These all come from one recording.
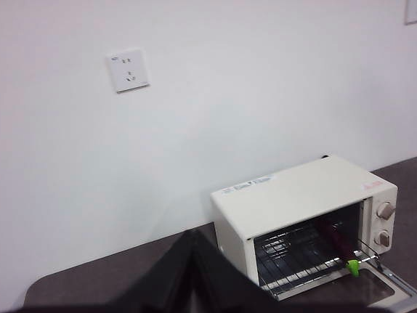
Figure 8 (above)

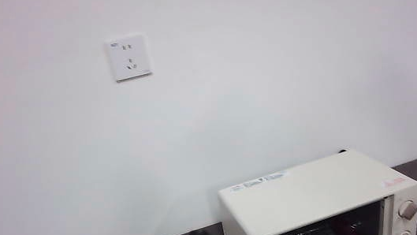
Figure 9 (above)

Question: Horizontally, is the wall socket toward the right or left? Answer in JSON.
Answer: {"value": "left"}

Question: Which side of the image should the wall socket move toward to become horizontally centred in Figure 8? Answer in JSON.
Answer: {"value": "right"}

